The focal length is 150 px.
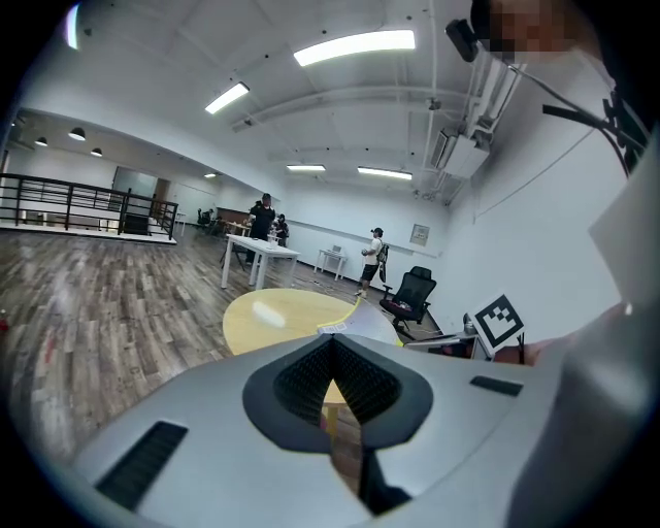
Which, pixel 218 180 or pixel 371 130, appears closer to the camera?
pixel 371 130

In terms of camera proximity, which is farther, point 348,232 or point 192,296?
point 348,232

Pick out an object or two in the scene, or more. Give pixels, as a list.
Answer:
- book (355, 324)

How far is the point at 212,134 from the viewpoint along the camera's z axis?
2.738 m

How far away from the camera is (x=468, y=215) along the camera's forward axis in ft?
7.985

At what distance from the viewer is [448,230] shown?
12.063 ft

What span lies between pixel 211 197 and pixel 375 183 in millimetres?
5953

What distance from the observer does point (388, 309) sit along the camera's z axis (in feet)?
5.962

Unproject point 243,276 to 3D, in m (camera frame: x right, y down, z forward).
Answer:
(-1.594, 0.291, 2.654)

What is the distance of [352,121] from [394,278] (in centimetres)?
410.2

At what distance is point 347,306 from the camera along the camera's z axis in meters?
0.725

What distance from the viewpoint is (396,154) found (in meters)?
3.065

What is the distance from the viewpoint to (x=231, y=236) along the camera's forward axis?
1.876 m

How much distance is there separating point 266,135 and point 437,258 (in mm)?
5867

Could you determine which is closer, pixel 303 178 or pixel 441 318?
pixel 441 318

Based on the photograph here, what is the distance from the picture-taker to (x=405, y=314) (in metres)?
1.709

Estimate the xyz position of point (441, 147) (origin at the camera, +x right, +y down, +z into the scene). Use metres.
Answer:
(1.729, -1.761, 1.795)

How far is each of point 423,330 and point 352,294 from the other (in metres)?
1.673
